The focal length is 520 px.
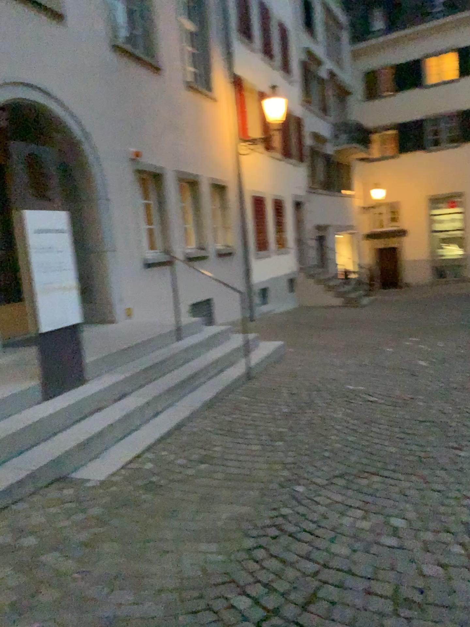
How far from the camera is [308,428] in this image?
4254mm

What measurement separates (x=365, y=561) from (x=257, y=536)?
542 mm

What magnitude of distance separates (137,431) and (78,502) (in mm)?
1117

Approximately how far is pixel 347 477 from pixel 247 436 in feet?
3.35

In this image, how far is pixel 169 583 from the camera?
228 centimetres

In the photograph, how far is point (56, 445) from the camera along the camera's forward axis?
11.7 ft

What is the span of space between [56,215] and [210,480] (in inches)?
97.2

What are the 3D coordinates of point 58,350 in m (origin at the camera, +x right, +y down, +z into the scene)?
(-1.42, 0.35, 4.23)

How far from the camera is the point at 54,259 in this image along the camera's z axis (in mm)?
4234

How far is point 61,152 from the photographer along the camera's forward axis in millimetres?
4457

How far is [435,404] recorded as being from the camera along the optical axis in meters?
4.73

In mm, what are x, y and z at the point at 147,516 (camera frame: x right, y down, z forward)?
(-479, 1157, 2871)

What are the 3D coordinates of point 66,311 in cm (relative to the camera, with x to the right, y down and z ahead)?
(-137, 4, 424)

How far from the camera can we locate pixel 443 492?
10.1 feet

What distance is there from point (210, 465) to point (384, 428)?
59.3 inches

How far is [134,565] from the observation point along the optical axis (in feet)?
7.89

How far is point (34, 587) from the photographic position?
87.4 inches

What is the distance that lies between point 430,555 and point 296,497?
0.84 meters
